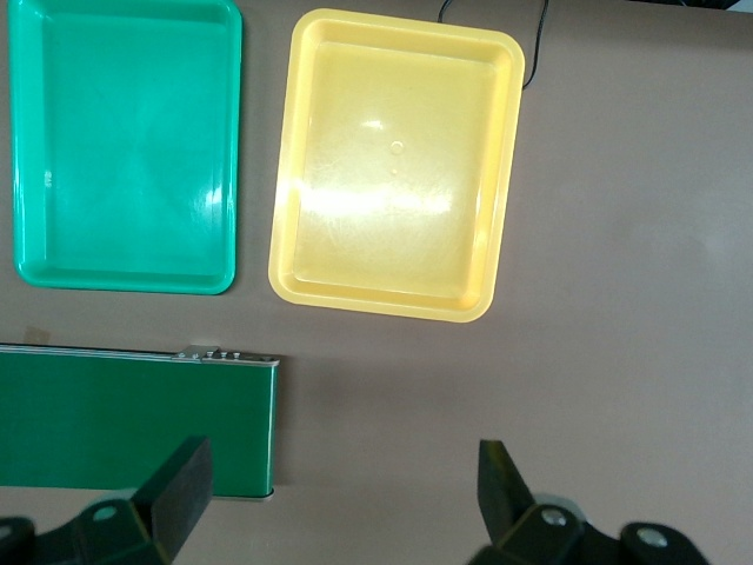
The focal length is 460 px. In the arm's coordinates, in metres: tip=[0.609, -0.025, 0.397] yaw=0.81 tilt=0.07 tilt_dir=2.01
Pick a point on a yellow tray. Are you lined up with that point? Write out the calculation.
Yellow tray: pixel (393, 164)
Going straight down, the gripper lands at: (360, 315)
Gap right in the picture ≈ 0.043 m
Gap up in the picture ≈ 0.182 m
Picture right, in the arm's axes = (cos(yaw), sin(yaw)) = (cos(0.81), sin(0.81)) = (0.689, 0.724)
Picture up, in the arm's axes = (-sin(yaw), cos(yaw)) = (-0.724, 0.689)
Move = gap right × picture right + gap up × picture up = 0.043 × (0.689, 0.724) + 0.182 × (-0.724, 0.689) = (-0.102, 0.157) m
Goal = tip + move = (0.609, -0.025) + (-0.102, 0.157) = (0.507, 0.132) m
Length of the move = √((-0.102)² + 0.157²) = 0.187 m
Lined up (within 0.02 m)? 0.187 ≥ 0.02, so no
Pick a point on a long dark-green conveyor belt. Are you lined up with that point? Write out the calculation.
Long dark-green conveyor belt: pixel (130, 417)
Going straight down, the gripper lands at: (360, 315)
Gap right in the picture ≈ -0.253 m
Gap up in the picture ≈ -0.098 m
Picture right, in the arm's axes = (cos(yaw), sin(yaw)) = (cos(0.81), sin(0.81)) = (0.689, 0.724)
Picture up, in the arm's axes = (-sin(yaw), cos(yaw)) = (-0.724, 0.689)
Move = gap right × picture right + gap up × picture up = -0.253 × (0.689, 0.724) + (-0.098) × (-0.724, 0.689) = (-0.103, -0.251) m
Goal = tip + move = (0.609, -0.025) + (-0.103, -0.251) = (0.506, -0.276) m
Length of the move = √((-0.103)² + (-0.251)²) = 0.271 m
Lined up (within 0.02 m)? 0.271 ≥ 0.02, so no
